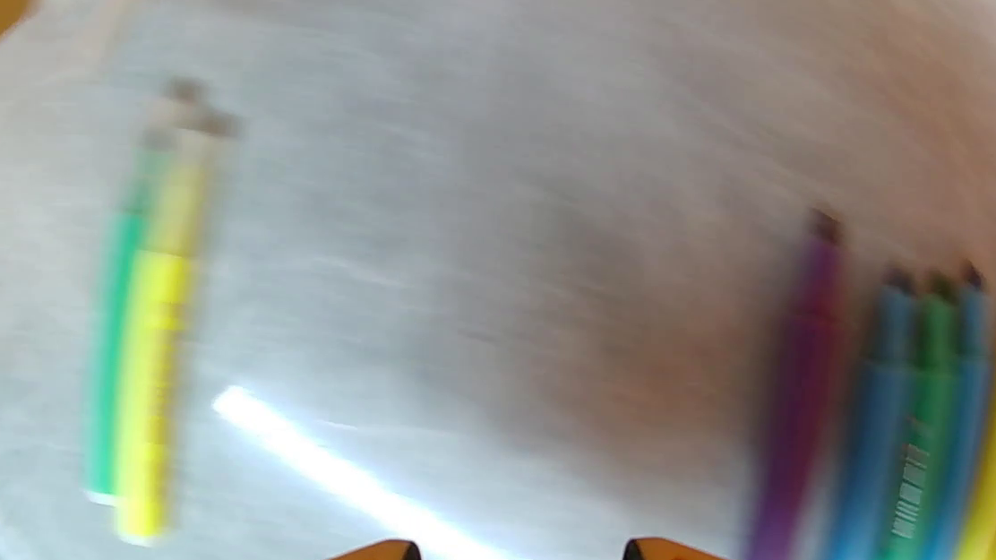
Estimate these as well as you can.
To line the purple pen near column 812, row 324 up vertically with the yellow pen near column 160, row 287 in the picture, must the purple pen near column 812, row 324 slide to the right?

No

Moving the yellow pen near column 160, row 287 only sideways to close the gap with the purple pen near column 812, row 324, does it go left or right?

Right

